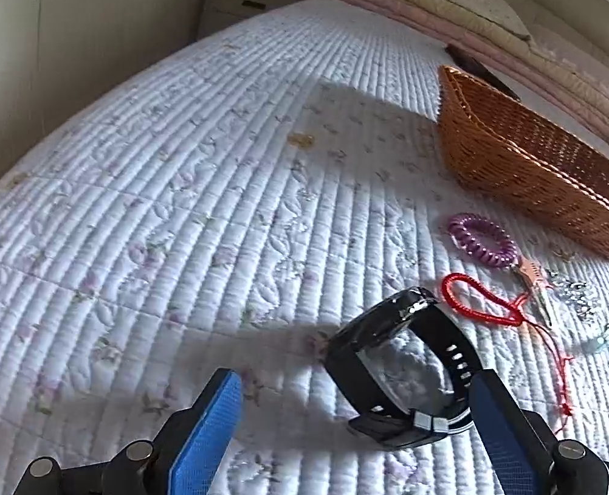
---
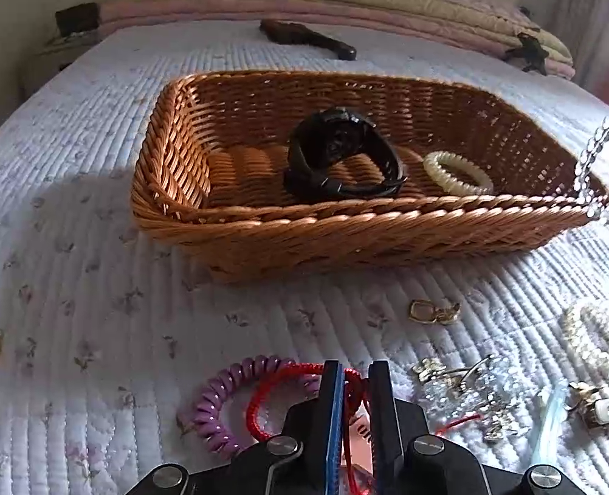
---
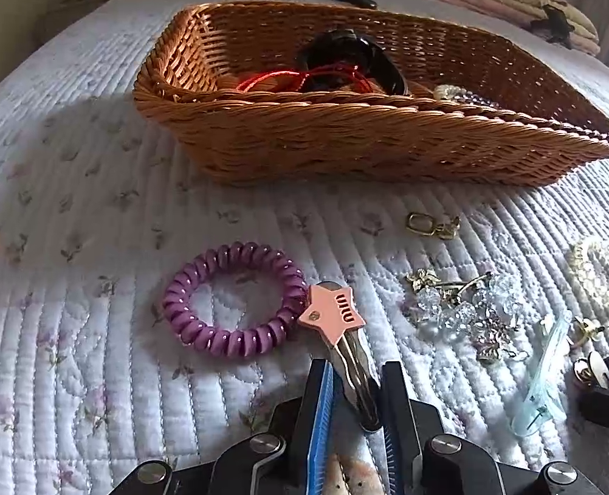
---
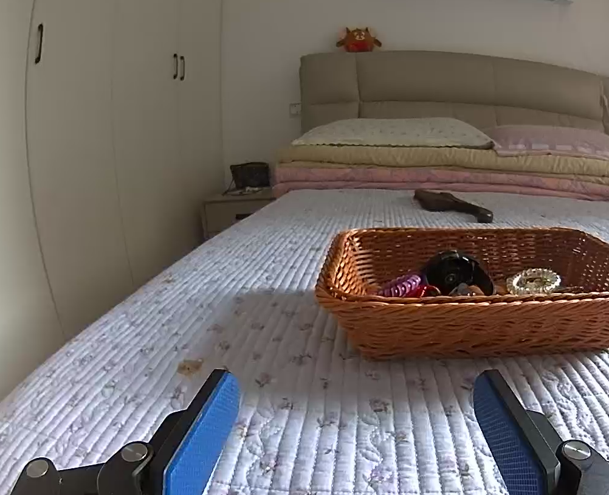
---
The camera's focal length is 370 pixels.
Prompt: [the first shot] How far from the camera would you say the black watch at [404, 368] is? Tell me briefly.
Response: Roughly 15.9 centimeters.

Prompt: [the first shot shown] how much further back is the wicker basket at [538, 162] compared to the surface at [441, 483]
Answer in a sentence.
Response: The gap is 11.8 centimeters.

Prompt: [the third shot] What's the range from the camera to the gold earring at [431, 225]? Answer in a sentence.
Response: It's roughly 18.0 centimeters from the lens.

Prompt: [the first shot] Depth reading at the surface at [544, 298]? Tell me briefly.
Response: Approximately 21.1 centimeters.

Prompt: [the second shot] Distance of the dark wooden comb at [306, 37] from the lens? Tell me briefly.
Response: Approximately 67.8 centimeters.

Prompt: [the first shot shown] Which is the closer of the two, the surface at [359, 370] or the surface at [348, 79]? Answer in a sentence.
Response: I'd say the surface at [359, 370].

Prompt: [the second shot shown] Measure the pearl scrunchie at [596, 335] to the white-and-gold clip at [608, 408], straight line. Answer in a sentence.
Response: I get 5.8 centimeters.

